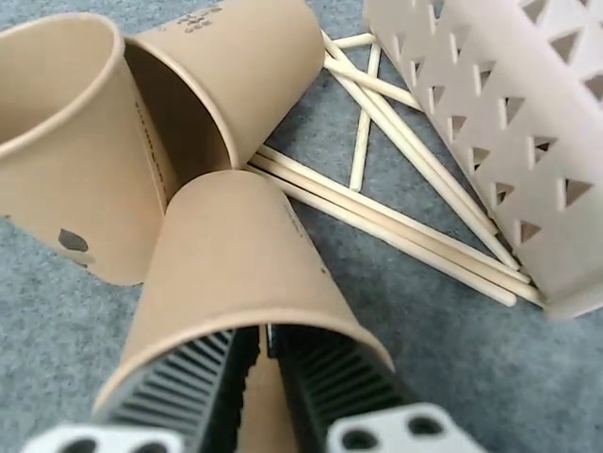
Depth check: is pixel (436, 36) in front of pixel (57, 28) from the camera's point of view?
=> Nope
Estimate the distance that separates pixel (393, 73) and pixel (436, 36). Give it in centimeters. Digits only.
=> 6
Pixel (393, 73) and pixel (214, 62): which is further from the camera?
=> pixel (393, 73)
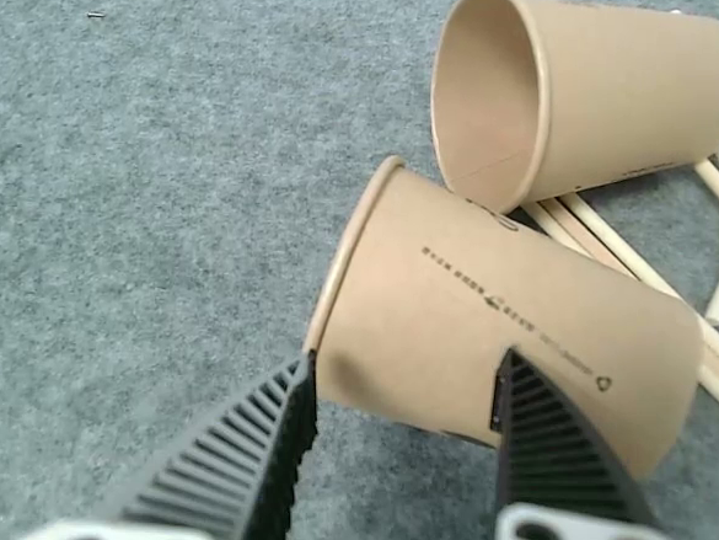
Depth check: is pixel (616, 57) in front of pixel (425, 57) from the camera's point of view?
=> Yep
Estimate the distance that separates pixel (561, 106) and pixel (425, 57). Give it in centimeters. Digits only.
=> 12
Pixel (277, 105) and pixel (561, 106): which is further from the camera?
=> pixel (277, 105)
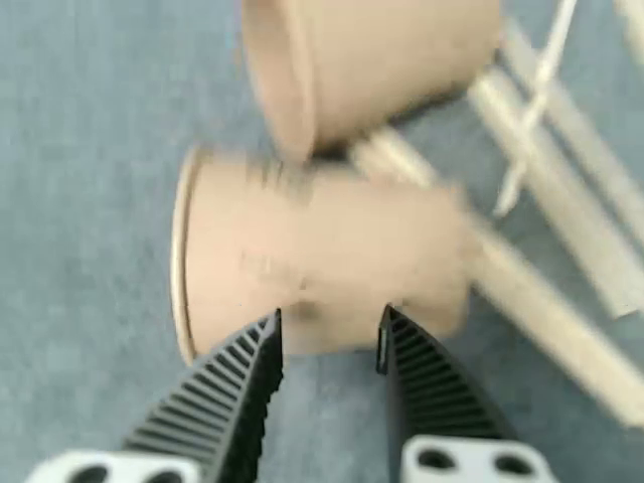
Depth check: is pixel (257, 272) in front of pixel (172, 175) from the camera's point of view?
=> Yep
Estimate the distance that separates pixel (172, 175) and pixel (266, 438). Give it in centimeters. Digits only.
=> 12
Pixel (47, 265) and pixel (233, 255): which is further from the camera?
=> pixel (47, 265)
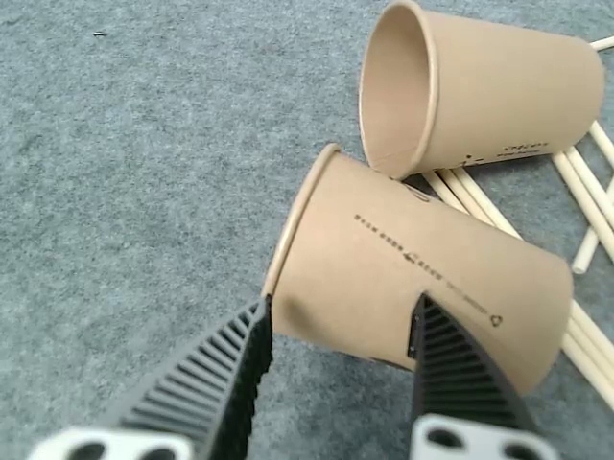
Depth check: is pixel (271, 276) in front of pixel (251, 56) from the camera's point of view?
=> Yep
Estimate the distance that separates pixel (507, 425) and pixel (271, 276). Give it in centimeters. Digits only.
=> 7
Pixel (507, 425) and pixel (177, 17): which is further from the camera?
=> pixel (177, 17)
